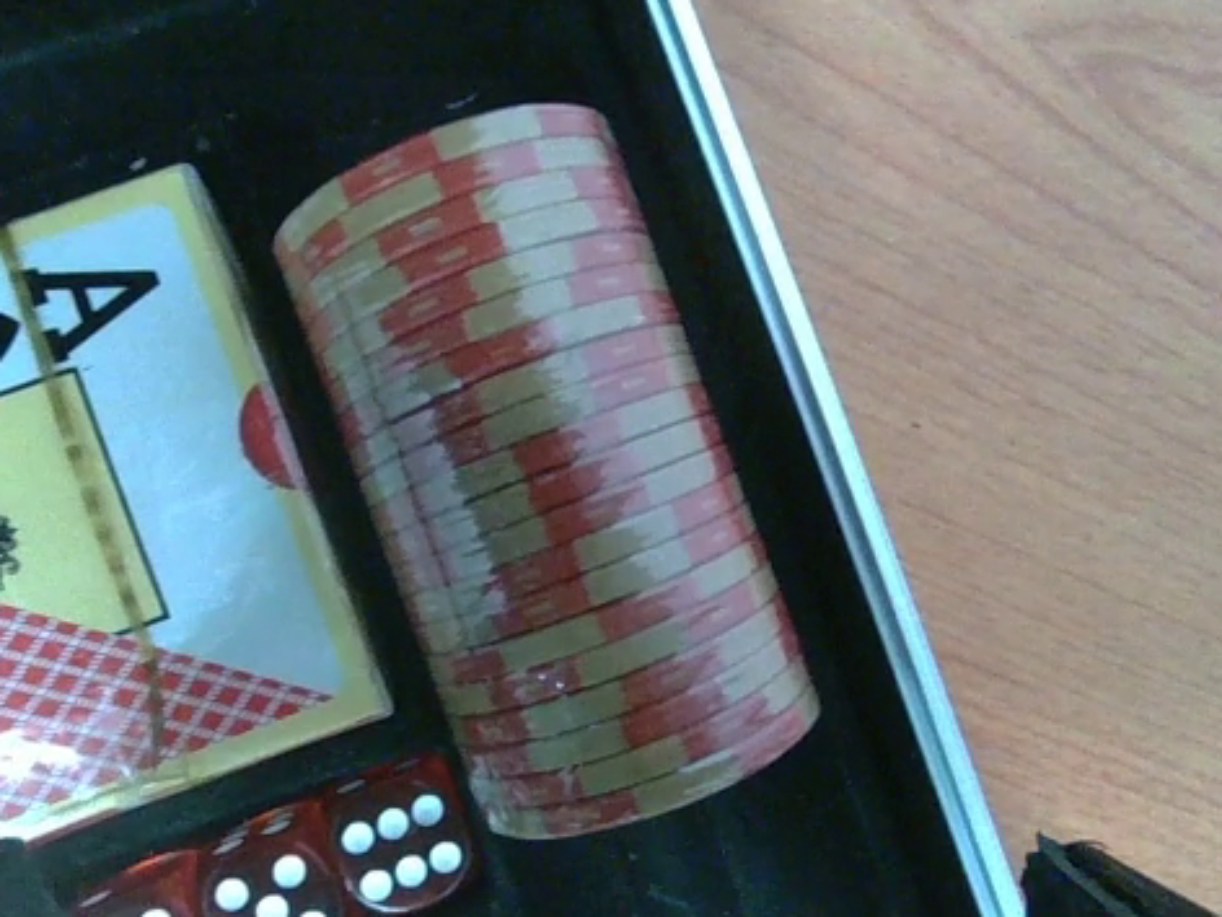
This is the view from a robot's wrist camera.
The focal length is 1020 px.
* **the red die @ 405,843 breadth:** 0.015 m
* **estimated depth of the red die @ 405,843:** 0.117 m
